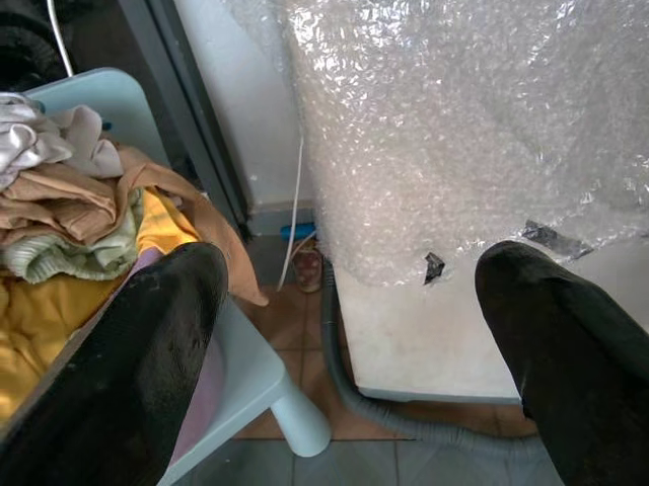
distance camera point (x=439, y=248)
In cm, please. Round it.

About 38 cm.

Depth reading at point (x=499, y=143) in cm? Round it.

About 31 cm.

How far off is the grey corrugated hose at (x=377, y=413) from whoever took this picture in cm? Round it.

About 84 cm.

Find the distance between point (x=197, y=204) and the camera. In cm, please. Round it.

About 43 cm.

Pick the farther one: point (x=427, y=374) or point (x=602, y=111).

Point (x=427, y=374).

depth of point (x=9, y=251)
In cm, please. Round it.

About 31 cm.

